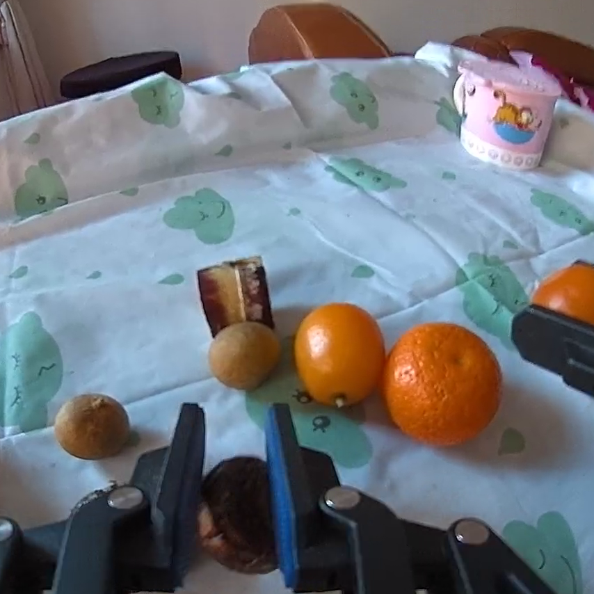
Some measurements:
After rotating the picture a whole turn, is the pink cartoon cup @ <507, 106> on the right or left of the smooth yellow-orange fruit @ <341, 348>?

right

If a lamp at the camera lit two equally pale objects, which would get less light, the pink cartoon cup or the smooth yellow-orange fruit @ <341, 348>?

the pink cartoon cup

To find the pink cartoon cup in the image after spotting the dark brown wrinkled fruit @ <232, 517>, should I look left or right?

right

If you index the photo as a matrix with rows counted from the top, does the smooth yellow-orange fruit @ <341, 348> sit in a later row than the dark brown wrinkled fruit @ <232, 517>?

no

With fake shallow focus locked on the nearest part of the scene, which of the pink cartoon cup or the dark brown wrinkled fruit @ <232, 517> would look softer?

the pink cartoon cup

